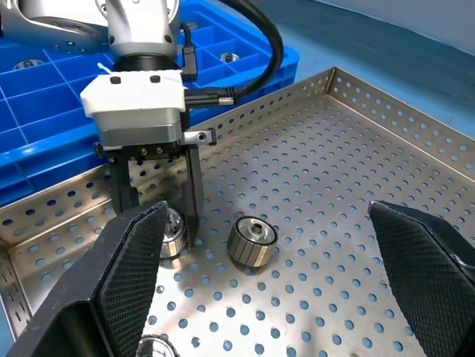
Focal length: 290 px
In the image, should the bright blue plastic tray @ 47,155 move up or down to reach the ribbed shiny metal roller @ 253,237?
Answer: down
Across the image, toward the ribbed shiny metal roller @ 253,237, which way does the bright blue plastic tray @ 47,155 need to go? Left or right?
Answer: right
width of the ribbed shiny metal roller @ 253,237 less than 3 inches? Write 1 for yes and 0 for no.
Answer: 1
